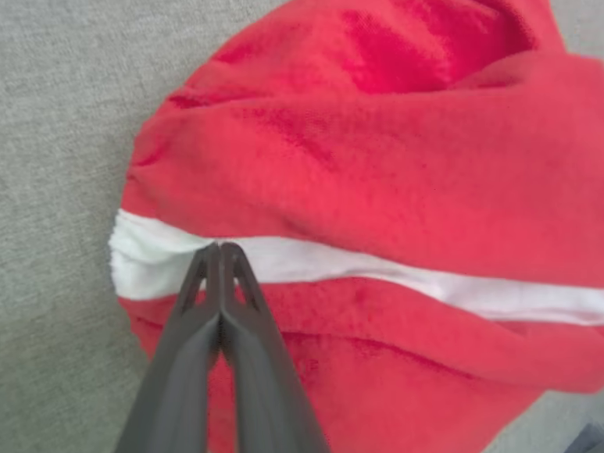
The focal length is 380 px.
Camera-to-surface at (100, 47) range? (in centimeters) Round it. 12 cm.
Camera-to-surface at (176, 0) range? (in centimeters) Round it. 14 cm.
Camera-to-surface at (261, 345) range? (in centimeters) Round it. 7 cm.
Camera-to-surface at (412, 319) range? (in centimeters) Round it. 11 cm.
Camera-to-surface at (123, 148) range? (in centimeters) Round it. 12 cm.
